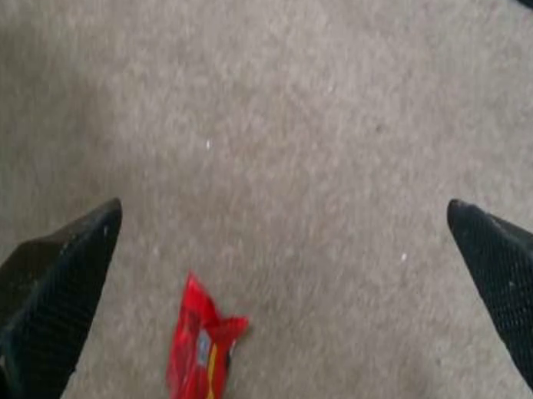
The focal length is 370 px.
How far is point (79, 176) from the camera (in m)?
0.245
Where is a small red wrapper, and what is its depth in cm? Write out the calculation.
Pixel: (203, 375)
Opposite edges: (169, 358), (227, 371)
Apparent span = √((227 - 169)² + (371 - 358)²) = 59 px
True span ≈ 3.2 cm
Distance = focal length · true span / apparent span = 370 · 3.2 / 59 = 20.1 cm
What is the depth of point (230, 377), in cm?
20.5
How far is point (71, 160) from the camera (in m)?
0.248
